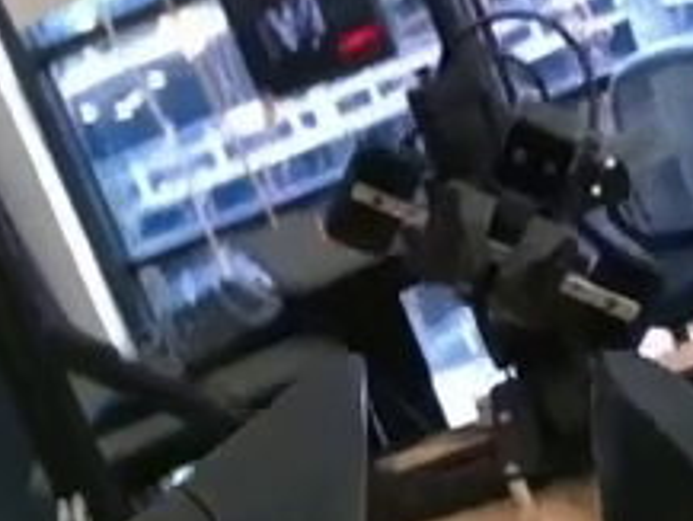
<question>Of the surface at <669, 206> and the surface at <59, 145>, which lies nearer to the camera?</question>
<answer>The surface at <669, 206> is nearer the lens.</answer>
<question>Of the surface at <531, 282> and the surface at <27, 353>, which lies nearer to the camera?</question>
<answer>The surface at <531, 282> is nearer the lens.</answer>
<question>Of the surface at <33, 190> and the surface at <659, 91>, which lies nearer to the camera?</question>
<answer>The surface at <659, 91> is nearer the lens.</answer>
<question>how far away is the surface at <295, 148> from the camera in this shot
Measure in feet.</question>
<answer>The depth is 11.5 feet.</answer>
<question>how far away is the surface at <659, 91> from the surface at <59, 145>
Measure in feet.</question>
<answer>Roughly 6.6 feet.</answer>
